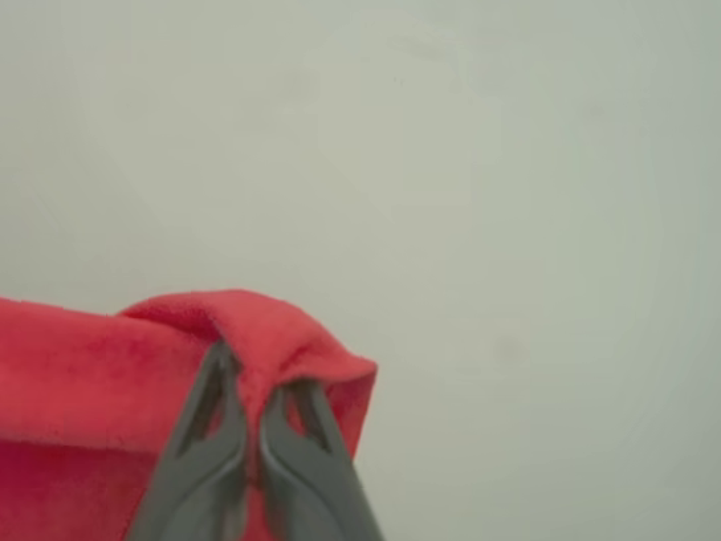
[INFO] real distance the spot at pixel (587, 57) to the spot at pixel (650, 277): 17.7 centimetres
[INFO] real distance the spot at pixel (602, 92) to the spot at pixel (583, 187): 6.8 centimetres
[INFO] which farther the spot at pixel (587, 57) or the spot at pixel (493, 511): the spot at pixel (493, 511)
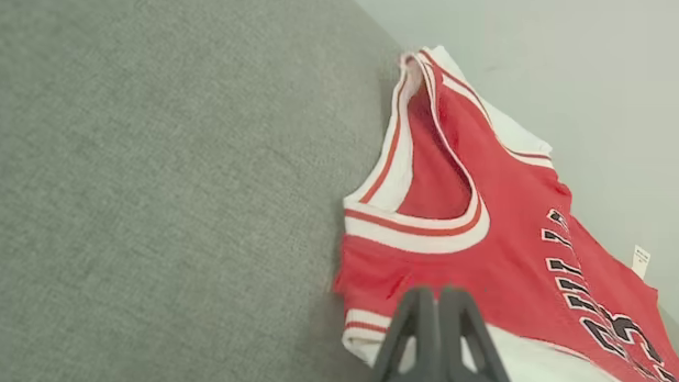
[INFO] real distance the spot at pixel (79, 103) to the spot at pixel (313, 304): 10.9 centimetres
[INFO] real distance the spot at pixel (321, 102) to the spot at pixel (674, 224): 69.3 centimetres
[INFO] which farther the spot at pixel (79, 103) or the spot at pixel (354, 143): the spot at pixel (354, 143)
